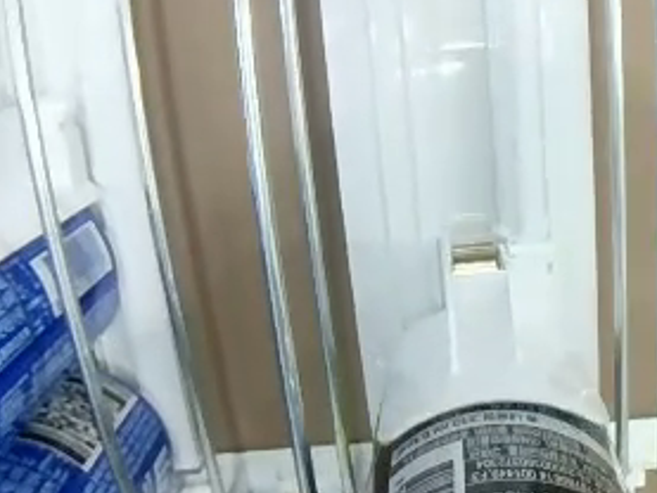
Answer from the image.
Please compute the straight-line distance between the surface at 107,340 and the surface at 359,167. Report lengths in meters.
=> 0.08
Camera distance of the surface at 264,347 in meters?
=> 0.24
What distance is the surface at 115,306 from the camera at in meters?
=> 0.23
